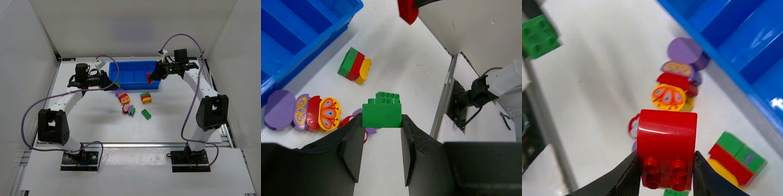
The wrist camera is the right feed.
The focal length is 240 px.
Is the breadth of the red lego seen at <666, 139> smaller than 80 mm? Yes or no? Yes
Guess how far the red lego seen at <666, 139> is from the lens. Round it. ~5 in
